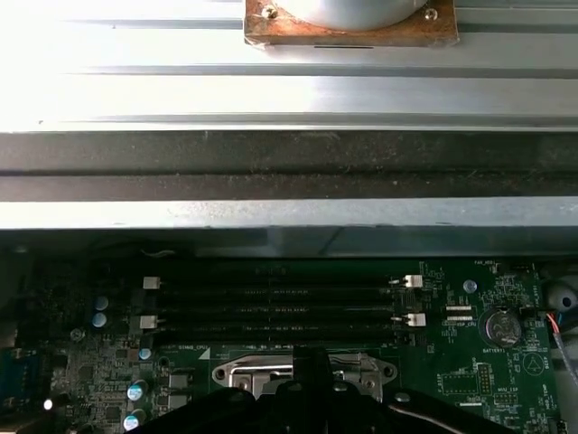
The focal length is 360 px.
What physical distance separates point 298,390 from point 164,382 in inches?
4.74

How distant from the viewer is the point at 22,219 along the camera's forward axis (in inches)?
2.53

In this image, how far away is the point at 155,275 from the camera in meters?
0.208

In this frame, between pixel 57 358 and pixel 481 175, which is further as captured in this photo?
pixel 57 358

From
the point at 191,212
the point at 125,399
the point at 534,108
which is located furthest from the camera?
the point at 534,108

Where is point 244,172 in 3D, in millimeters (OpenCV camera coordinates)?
(-8, -9, 66)

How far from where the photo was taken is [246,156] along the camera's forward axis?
66 millimetres

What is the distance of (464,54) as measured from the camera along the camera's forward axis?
267 millimetres

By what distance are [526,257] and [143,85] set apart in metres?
0.280

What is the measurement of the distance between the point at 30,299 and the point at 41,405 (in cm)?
5.7

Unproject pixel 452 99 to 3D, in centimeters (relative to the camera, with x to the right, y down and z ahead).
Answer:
(12.0, -8.9, 26.0)

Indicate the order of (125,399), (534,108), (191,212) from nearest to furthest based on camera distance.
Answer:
(191,212) → (125,399) → (534,108)

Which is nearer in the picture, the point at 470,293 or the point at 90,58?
the point at 470,293

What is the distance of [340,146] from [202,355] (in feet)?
0.560

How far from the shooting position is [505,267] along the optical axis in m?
0.215

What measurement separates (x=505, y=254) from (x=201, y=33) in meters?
0.258

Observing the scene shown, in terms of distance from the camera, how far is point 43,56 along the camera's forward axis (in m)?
0.264

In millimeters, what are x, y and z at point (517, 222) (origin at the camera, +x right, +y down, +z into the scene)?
(43, 0, 67)

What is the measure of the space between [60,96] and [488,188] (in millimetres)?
292

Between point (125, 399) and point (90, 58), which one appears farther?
point (90, 58)

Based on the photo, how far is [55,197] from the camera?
0.065 metres

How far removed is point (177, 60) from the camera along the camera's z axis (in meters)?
0.264

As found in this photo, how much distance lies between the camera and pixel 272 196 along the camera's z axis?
2.61 inches
